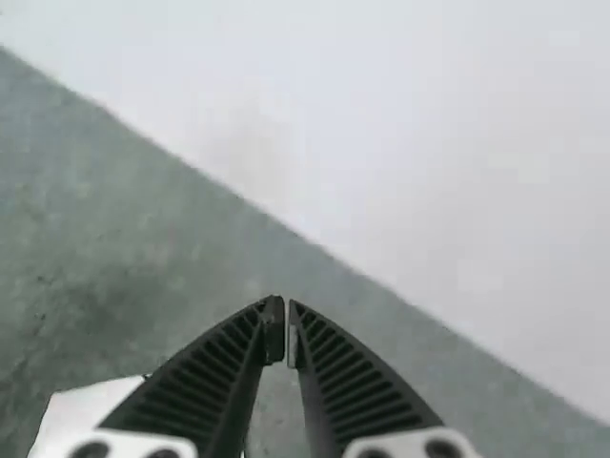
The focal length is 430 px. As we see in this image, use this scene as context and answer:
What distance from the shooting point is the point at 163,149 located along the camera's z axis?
51.6 centimetres

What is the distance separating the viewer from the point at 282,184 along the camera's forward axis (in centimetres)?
52.9

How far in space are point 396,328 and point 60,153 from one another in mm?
415

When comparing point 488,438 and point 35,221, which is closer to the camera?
point 35,221

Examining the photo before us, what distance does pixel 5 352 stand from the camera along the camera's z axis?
1.061 ft

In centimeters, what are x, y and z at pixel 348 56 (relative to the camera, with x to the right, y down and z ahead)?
(3.3, -16.4, 40.9)

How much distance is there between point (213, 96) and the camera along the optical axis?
485 millimetres

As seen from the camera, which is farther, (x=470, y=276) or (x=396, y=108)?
(x=470, y=276)

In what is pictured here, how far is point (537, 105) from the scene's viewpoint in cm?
38.1

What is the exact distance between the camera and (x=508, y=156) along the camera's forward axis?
41.7 cm

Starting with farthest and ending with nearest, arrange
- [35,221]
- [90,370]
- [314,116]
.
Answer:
[314,116]
[35,221]
[90,370]

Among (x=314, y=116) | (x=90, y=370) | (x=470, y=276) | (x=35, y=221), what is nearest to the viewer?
(x=90, y=370)

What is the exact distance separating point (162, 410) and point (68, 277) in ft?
1.145

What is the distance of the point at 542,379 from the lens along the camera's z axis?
1.849ft

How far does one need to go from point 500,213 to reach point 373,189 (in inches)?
5.42

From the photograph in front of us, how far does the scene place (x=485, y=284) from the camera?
52.1cm

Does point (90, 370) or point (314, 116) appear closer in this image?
point (90, 370)

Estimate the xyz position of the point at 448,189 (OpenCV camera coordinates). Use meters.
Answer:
(0.143, -0.043, 0.460)

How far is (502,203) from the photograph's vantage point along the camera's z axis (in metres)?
0.449

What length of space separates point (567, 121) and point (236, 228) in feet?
1.130

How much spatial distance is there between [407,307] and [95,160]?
0.396m

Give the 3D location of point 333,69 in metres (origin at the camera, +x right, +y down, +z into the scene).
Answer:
(0.019, -0.157, 0.421)
